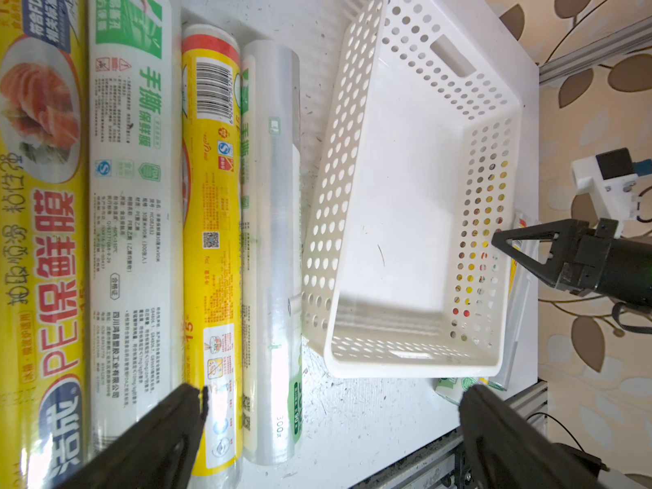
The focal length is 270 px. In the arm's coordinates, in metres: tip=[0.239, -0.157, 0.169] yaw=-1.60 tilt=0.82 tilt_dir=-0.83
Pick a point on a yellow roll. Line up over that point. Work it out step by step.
Yellow roll: pixel (210, 254)
Where the gripper would land: (227, 329)
Offset right in the picture ≈ -0.012 m
Offset up in the picture ≈ 0.050 m
Picture right, in the arm's axes = (cos(yaw), sin(yaw)) = (cos(-1.60), sin(-1.60)) = (-0.029, -1.000)
Picture up, in the arm's axes = (-sin(yaw), cos(yaw)) = (1.000, -0.029)
Move = offset right * picture right + offset up * picture up = -0.012 * (-0.029, -1.000) + 0.050 * (1.000, -0.029) = (0.050, 0.011) m
Target = tip + move = (0.239, -0.157) + (0.050, 0.011) = (0.289, -0.146) m
Distance to move = sqrt(0.050^2 + 0.011^2) = 0.051 m
Lined up before the move (within 0.02 m)? 0.051 >= 0.02, so no
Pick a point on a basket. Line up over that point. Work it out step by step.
Basket: pixel (404, 212)
Where the gripper would land: (227, 329)
Offset right in the picture ≈ 0.233 m
Offset up in the picture ≈ 0.106 m
Picture right, in the arm's axes = (cos(yaw), sin(yaw)) = (cos(-1.60), sin(-1.60)) = (-0.029, -1.000)
Picture up, in the arm's axes = (-sin(yaw), cos(yaw)) = (1.000, -0.029)
Move = offset right * picture right + offset up * picture up = 0.233 * (-0.029, -1.000) + 0.106 * (1.000, -0.029) = (0.099, -0.236) m
Target = tip + move = (0.239, -0.157) + (0.099, -0.236) = (0.338, -0.393) m
Distance to move = sqrt(0.099^2 + (-0.236)^2) = 0.256 m
Lined up before the move (within 0.02 m)? 0.256 >= 0.02, so no
